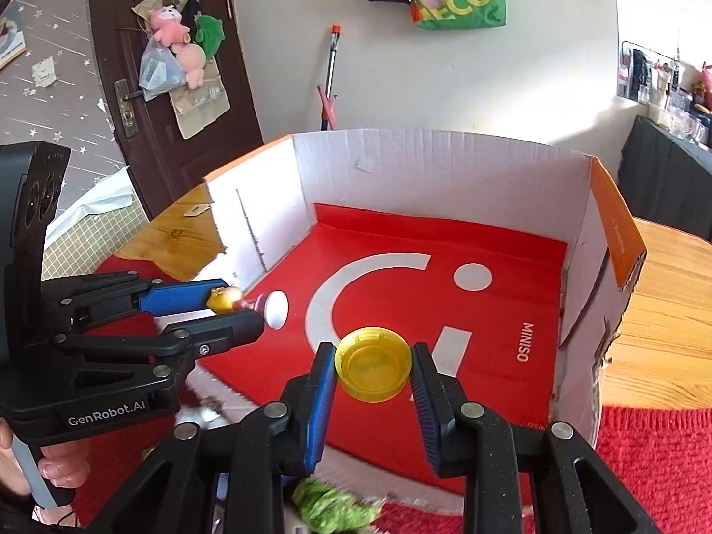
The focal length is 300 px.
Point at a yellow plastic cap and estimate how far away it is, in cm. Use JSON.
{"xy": [373, 371], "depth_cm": 11.5}
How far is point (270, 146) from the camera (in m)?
0.255
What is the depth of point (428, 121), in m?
1.161
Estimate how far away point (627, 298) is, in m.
0.093
